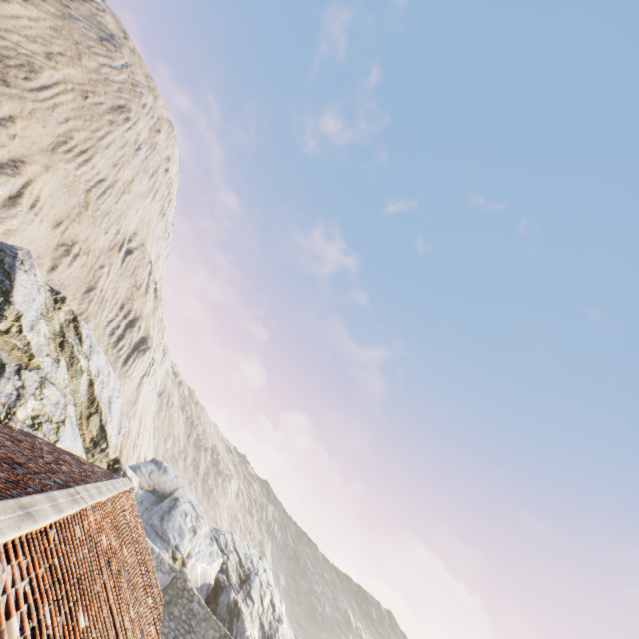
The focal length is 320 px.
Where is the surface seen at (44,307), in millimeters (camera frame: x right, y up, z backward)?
(-13385, 607, -15547)

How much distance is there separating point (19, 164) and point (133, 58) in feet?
153

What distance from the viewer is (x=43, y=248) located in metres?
31.7

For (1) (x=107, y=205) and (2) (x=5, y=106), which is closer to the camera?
(2) (x=5, y=106)

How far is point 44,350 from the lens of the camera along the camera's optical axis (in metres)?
14.4

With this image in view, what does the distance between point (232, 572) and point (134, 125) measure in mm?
63202

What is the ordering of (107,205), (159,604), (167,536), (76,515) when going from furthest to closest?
(107,205)
(167,536)
(159,604)
(76,515)

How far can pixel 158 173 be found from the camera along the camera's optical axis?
63.3 metres

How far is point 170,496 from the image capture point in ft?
75.8

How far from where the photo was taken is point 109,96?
47531 millimetres

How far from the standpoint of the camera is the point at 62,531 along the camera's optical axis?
485cm

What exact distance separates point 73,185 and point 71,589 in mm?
46207

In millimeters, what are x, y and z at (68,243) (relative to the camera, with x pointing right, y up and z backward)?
(-27803, 8457, -35375)

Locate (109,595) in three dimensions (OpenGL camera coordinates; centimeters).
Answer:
(-390, -512, -593)

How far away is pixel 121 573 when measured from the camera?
7.19 meters

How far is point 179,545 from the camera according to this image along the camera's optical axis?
19656 millimetres

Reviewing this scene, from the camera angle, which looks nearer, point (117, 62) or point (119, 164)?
point (119, 164)

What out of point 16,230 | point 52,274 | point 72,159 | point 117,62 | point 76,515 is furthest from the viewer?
point 117,62

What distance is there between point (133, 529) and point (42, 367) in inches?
336

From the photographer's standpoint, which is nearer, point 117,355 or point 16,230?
point 16,230

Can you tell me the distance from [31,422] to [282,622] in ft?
88.3

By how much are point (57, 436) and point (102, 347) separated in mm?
27909

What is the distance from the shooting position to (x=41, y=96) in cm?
3416
